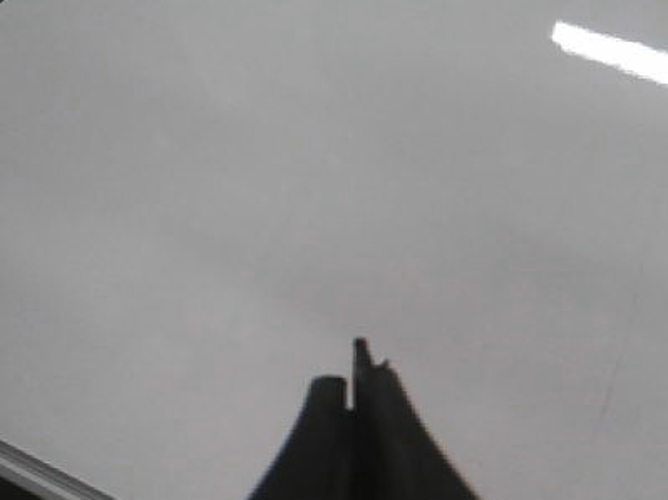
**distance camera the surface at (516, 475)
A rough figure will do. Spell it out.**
Thirty-six centimetres

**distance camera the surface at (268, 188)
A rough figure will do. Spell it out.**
Thirty-seven centimetres

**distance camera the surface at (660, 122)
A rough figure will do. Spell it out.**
Thirty-two centimetres

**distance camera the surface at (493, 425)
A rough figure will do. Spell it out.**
Thirty-six centimetres

